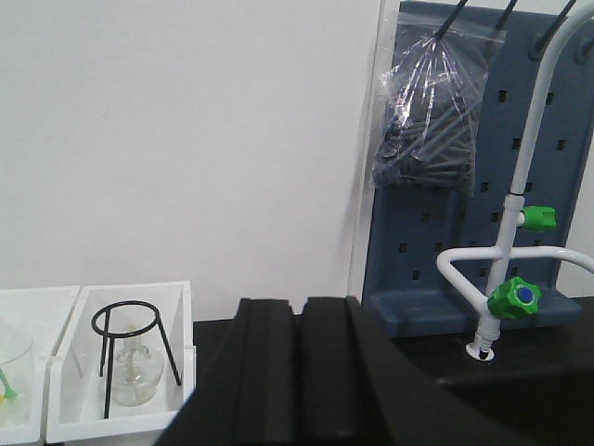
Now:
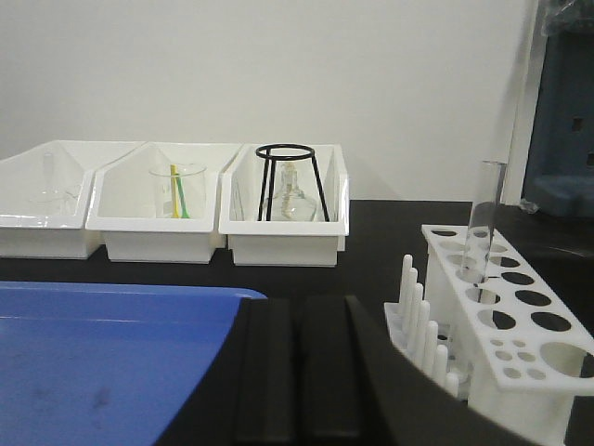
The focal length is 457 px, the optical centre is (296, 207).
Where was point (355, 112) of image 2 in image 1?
[206, 240]
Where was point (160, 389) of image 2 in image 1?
out of view
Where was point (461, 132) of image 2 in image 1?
[307, 253]
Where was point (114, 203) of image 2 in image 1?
out of view
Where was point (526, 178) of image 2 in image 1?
[364, 293]
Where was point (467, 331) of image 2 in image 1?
out of view
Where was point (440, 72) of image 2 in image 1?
[285, 202]
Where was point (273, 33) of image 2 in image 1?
[113, 167]
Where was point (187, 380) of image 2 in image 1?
out of view
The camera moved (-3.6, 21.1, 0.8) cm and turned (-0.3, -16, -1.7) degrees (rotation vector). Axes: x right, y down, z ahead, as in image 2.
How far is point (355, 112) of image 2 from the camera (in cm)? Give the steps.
Match in image 1: (206, 240)
Lens distortion: small
Without the rotation = (206, 240) rotated by (0.3, 16, 1.7) degrees = (334, 236)
Shift in y = 236 - 112 = 124 px
Pixels from centre = 236 - 207 = 29 px
Depth = (focal length · move down - pixels from centre · move ahead) / shift = (457 · 21.1 - 29 · 0.8) / 124 = (9642.7 - 23.2) / 124 = 9619.5 / 124 = 77.6 cm
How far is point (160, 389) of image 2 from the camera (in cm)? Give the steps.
Match in image 1: out of view, so can't triangulate
Depth by eye ≈ 37.2 cm
